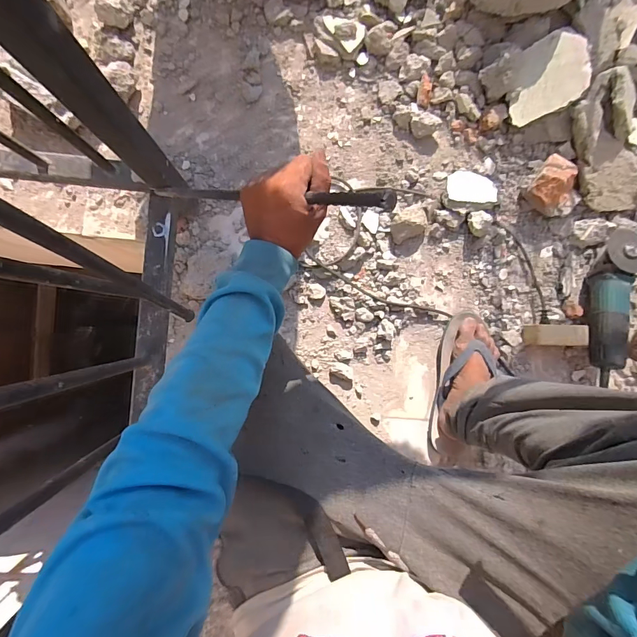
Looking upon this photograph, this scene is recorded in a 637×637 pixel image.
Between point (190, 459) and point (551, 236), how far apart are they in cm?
80.5

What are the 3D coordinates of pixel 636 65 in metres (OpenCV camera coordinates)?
(0.606, -0.482, 0.727)

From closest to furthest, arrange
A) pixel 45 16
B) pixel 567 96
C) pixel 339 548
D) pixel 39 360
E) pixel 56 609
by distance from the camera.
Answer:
pixel 56 609
pixel 45 16
pixel 339 548
pixel 567 96
pixel 39 360

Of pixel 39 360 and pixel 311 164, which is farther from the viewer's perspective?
pixel 39 360

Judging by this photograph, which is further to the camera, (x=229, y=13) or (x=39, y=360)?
(x=39, y=360)

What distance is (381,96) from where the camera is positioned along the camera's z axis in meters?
0.768

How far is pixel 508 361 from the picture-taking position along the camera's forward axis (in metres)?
0.767

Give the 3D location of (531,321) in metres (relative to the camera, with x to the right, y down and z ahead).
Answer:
(0.435, 0.006, 0.777)

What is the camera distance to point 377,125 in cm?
77.0

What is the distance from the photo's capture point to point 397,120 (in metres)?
0.765

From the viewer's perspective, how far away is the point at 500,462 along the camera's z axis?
768 mm

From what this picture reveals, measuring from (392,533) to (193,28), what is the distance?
3.051 feet

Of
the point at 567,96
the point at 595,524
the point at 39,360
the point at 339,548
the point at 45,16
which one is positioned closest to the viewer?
the point at 45,16

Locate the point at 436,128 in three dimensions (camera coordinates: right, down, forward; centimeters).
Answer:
(23.4, -37.8, 75.8)

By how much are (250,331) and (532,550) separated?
344 millimetres

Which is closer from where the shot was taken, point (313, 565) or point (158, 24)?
point (313, 565)

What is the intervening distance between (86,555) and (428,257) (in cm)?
70.4

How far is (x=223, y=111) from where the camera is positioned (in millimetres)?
748

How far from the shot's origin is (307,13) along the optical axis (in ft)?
2.493

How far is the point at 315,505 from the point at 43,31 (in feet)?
1.657

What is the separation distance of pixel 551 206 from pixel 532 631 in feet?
2.272

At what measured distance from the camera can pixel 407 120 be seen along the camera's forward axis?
0.761 metres

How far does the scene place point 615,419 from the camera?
16.51 inches
